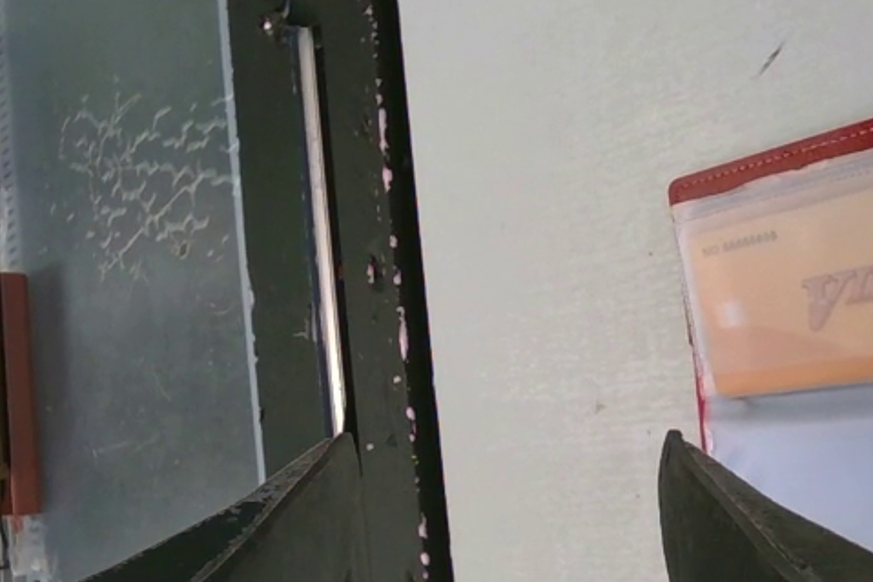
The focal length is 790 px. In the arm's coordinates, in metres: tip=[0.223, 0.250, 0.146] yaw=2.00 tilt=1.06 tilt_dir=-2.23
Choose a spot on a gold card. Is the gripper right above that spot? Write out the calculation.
Gold card: at (846, 294)
Spot straight below the gripper: (763, 419)
Offset right in the image ≈ 0.026 m
Offset up in the image ≈ 0.038 m
Image right, in the arm's axes = (cos(yaw), sin(yaw)) = (cos(2.00), sin(2.00)) = (-0.416, 0.909)
Image up, in the arm's axes = (-sin(yaw), cos(yaw)) = (-0.909, -0.416)
Move = offset right · image right + offset up · image up = 0.026 · (-0.416, 0.909) + 0.038 · (-0.909, -0.416) = (-0.045, 0.008) m
New position = tip + move = (0.223, 0.250) + (-0.045, 0.008) = (0.178, 0.258) m
Length of the move = √((-0.045)² + 0.008²) = 0.046 m
Lined up (within 0.02 m)? 0.046 ≥ 0.02, so no
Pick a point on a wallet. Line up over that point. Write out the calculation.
Wallet: at (857, 241)
Spot straight below the gripper: (763, 419)
Offset right in the image ≈ 0.030 m
Offset up in the image ≈ 0.053 m
Image right, in the arm's axes = (cos(yaw), sin(yaw)) = (cos(2.00), sin(2.00)) = (-0.416, 0.909)
Image up, in the arm's axes = (-sin(yaw), cos(yaw)) = (-0.909, -0.416)
Move = offset right · image right + offset up · image up = 0.030 · (-0.416, 0.909) + 0.053 · (-0.909, -0.416) = (-0.061, 0.005) m
New position = tip + move = (0.223, 0.250) + (-0.061, 0.005) = (0.162, 0.255) m
Length of the move = √((-0.061)² + 0.005²) = 0.061 m
Lined up already (within 0.02 m)? 0.061 ≥ 0.02, so no
